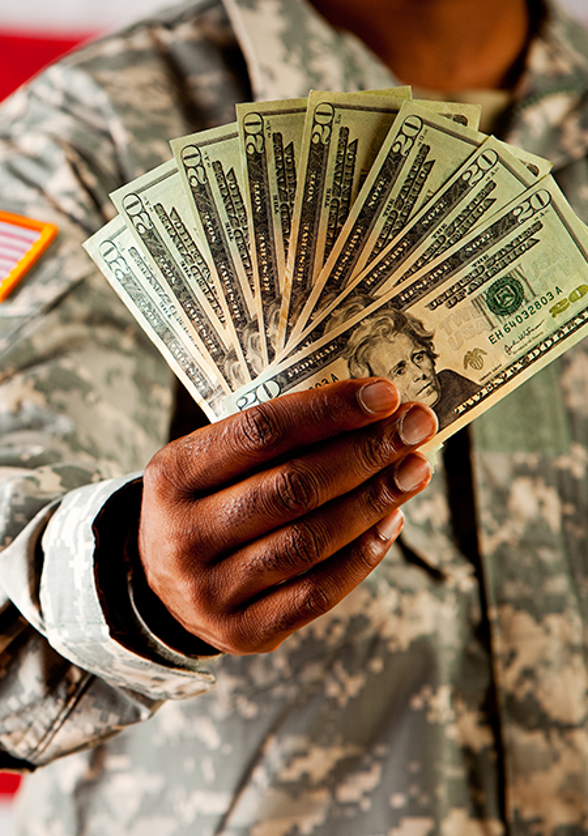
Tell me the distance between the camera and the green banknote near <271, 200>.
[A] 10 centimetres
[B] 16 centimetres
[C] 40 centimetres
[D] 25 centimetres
[C]
